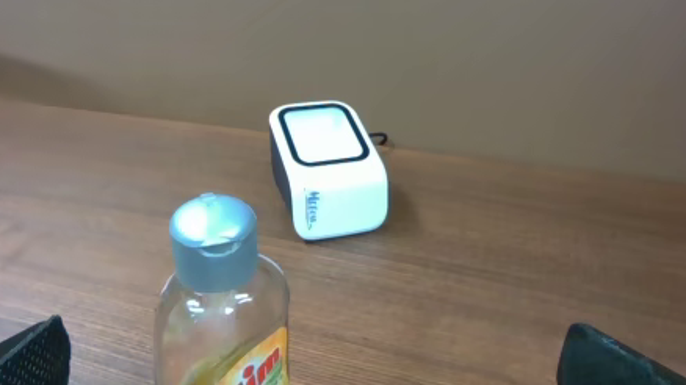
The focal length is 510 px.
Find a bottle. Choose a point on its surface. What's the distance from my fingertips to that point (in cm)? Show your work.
Where the fingertips would meet: pixel (313, 348), depth ~ 9.5 cm
Bottle: pixel (220, 340), depth ~ 18.6 cm
Forward = object depth - fingertip depth = 18.6 - 9.5 = 9.1 cm
Right of the fingertips ~ -3.4 cm
Down from the fingertips ~ 3.1 cm
Distance = sqrt(forward**2 + right**2 + down**2) = sqrt(9.1**2 + (-3.4)**2 + 3.1**2) = 10.2 cm
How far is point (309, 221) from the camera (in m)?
0.442
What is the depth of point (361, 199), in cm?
44.8
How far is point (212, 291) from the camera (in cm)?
18.0
